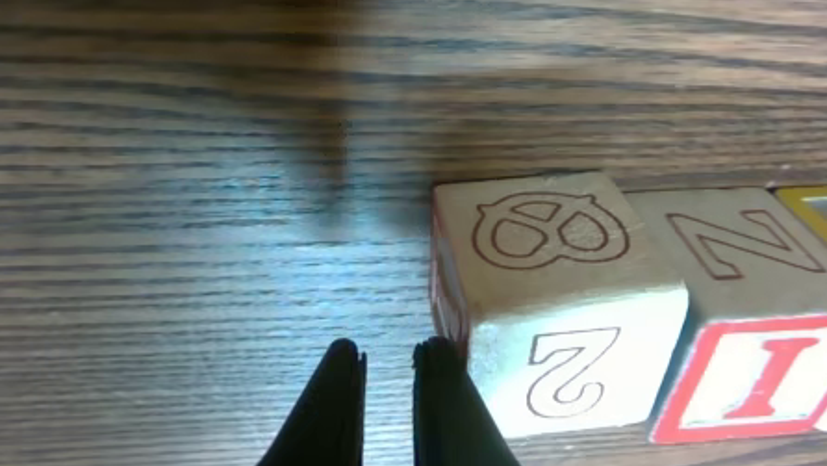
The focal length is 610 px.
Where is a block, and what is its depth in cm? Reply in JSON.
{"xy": [557, 297], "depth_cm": 8.2}
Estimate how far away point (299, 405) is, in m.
0.072
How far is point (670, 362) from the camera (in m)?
0.091
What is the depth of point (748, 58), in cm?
9.5
